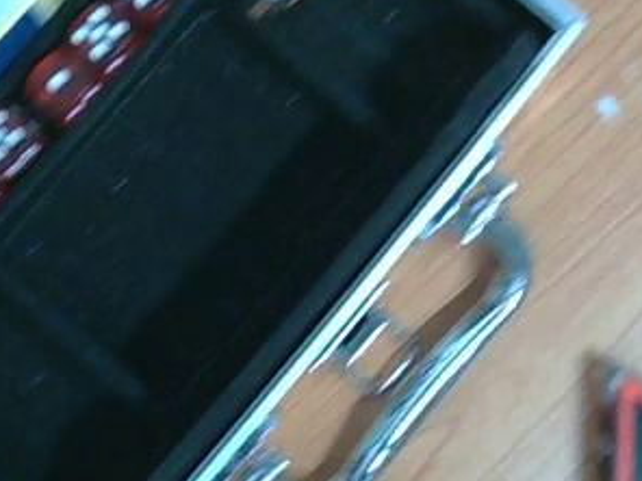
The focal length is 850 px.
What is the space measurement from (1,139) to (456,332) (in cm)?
14.0

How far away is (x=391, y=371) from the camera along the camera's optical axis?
0.255 metres

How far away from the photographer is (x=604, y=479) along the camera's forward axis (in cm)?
25.8

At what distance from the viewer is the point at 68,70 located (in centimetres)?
23.0

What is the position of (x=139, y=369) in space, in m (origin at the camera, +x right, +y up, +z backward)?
(-0.052, -0.037, -0.238)

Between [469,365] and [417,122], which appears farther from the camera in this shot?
[469,365]

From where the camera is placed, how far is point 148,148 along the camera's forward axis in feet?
0.808

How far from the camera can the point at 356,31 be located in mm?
251

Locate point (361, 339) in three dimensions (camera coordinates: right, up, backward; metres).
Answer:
(0.011, -0.028, -0.248)

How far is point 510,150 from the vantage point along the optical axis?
0.858ft

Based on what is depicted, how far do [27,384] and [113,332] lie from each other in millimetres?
30

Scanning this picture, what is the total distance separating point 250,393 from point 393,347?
0.182ft

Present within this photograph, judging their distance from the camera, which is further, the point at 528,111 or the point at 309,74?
the point at 528,111

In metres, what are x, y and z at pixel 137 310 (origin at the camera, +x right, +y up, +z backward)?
(-0.053, -0.021, -0.244)

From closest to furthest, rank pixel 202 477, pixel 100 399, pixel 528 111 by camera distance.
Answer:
pixel 202 477 < pixel 100 399 < pixel 528 111

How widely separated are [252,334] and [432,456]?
0.072 m

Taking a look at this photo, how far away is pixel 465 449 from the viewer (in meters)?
0.257

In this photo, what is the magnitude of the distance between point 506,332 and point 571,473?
0.045m

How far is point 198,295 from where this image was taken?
0.804 feet

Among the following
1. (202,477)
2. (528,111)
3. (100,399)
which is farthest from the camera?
(528,111)

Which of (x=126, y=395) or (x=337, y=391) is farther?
(x=337, y=391)

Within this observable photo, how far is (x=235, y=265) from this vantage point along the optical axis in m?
0.246
